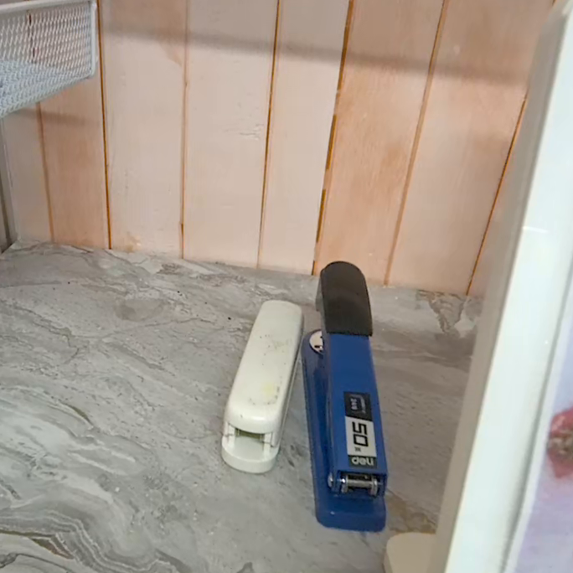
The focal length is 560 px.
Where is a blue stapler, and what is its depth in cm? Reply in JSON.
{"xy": [336, 351], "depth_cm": 29.4}
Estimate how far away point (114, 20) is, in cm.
40.3
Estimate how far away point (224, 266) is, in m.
0.462
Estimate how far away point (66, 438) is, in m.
0.297
